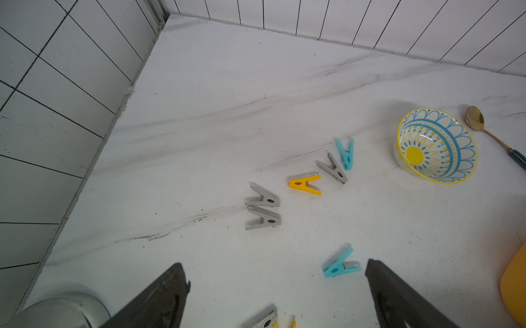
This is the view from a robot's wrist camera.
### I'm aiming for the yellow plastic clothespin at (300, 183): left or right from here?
Right.

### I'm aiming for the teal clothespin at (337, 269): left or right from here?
Right.

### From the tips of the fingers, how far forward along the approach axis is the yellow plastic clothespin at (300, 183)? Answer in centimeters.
19.9 centimeters.

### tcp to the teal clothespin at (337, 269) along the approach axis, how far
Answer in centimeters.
11.5 centimeters.

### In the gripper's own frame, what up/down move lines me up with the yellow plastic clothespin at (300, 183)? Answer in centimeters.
7.8 centimeters down.

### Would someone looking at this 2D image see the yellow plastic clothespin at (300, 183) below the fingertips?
No.

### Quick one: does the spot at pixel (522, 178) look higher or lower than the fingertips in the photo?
Higher.

